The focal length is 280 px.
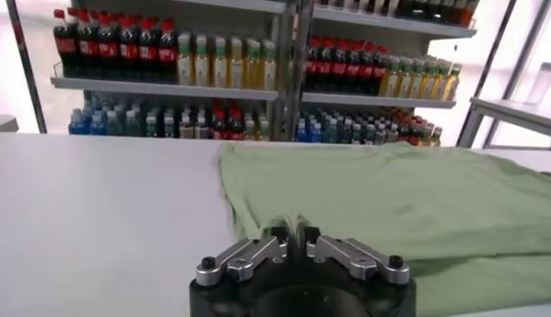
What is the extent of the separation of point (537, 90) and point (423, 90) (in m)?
0.49

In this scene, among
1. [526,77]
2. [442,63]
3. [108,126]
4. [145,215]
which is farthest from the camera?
[526,77]

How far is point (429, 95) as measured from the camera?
57.51 inches

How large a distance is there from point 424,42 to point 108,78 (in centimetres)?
169.9

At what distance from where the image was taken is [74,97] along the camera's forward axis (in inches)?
53.84

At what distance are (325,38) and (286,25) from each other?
0.22 m

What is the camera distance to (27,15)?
1.23m

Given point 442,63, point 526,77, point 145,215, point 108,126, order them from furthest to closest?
point 526,77
point 442,63
point 108,126
point 145,215

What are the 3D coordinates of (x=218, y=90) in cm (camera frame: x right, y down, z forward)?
(-25.4, -30.1, 119.5)

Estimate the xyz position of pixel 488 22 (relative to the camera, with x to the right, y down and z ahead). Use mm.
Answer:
(1461, -961, 1944)

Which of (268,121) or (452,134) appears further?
(452,134)

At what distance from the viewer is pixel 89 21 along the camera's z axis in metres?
1.04

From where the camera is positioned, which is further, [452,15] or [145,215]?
[452,15]

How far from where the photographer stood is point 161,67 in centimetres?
114.3

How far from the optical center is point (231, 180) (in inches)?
14.89

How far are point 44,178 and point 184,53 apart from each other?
3.046 feet

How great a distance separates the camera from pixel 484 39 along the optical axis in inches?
78.32

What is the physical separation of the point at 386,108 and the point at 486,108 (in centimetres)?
50.9

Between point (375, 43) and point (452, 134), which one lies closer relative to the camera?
point (375, 43)

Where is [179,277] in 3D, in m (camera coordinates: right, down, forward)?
(-0.083, 0.097, 0.235)

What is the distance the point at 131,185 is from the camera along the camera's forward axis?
0.34 metres

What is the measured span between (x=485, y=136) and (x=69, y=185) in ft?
9.36

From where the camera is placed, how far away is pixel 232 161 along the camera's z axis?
1.392ft
